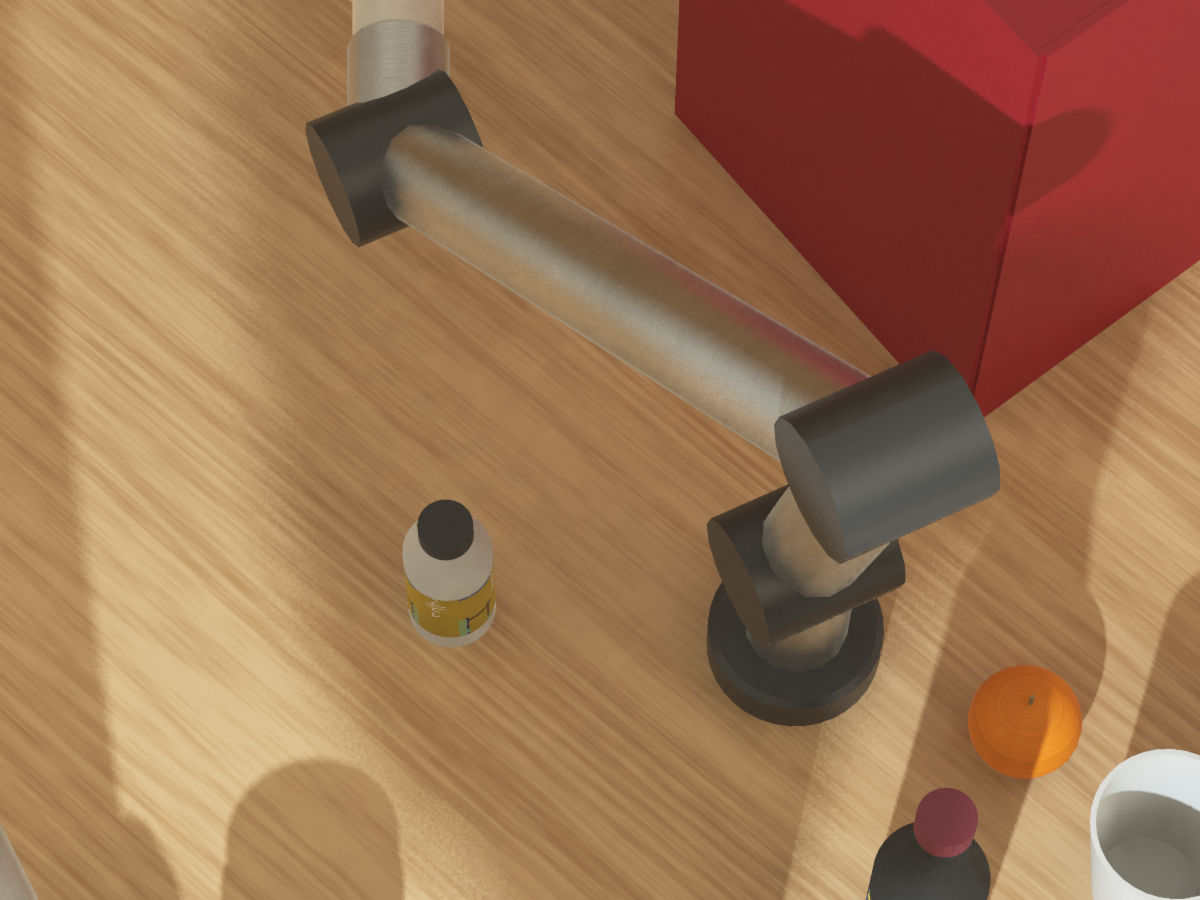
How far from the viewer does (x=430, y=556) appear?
2.05 metres

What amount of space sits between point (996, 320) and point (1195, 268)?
21.6 centimetres

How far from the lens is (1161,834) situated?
2077mm

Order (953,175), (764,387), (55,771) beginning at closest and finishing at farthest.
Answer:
1. (764,387)
2. (953,175)
3. (55,771)

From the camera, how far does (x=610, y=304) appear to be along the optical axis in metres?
1.90

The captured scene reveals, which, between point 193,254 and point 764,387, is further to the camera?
point 193,254

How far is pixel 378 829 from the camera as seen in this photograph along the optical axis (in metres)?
2.09

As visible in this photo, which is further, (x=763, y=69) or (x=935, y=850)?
(x=763, y=69)

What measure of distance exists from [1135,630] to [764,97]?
0.36 meters

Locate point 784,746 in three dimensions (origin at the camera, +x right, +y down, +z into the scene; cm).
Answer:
(10.2, 16.4, 210.9)

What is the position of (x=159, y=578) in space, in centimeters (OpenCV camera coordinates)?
(-24.8, 7.2, 214.9)

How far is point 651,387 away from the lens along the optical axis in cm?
219.9

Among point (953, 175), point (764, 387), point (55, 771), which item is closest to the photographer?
point (764, 387)

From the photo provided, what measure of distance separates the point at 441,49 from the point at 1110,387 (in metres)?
0.43

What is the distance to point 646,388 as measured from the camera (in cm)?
219.8

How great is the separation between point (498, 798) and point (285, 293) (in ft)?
1.10

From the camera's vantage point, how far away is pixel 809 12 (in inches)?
78.95

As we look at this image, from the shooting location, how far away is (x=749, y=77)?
2.13 meters

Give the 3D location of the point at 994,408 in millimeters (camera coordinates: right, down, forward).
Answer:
(226, -24, 2191)

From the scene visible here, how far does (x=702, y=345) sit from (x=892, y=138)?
0.23 m

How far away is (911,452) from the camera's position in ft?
5.70

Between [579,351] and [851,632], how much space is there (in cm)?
24.3

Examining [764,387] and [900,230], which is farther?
[900,230]
